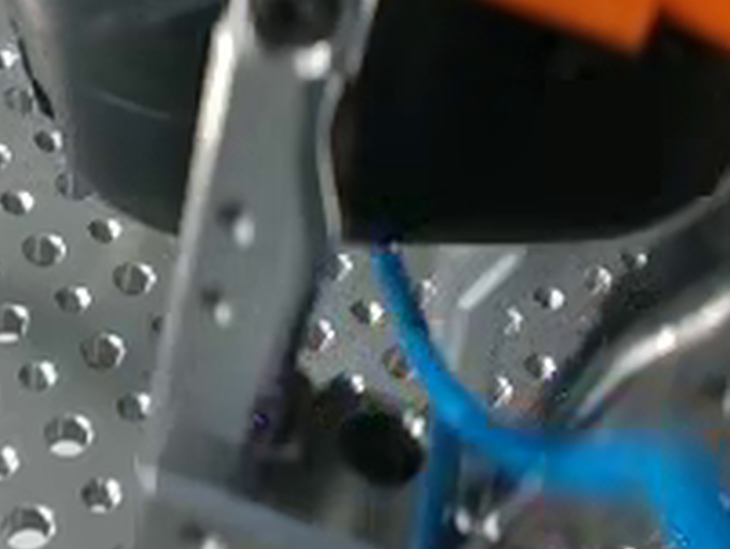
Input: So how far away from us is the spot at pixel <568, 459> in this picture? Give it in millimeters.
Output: 68 mm.
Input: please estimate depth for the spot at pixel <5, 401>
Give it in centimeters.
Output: 20.6 cm.
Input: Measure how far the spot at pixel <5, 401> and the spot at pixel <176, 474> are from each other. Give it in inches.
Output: 5.8 in.
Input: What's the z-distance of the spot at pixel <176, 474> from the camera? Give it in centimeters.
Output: 7.1 cm.
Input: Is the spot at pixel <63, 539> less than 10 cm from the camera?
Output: Nope.
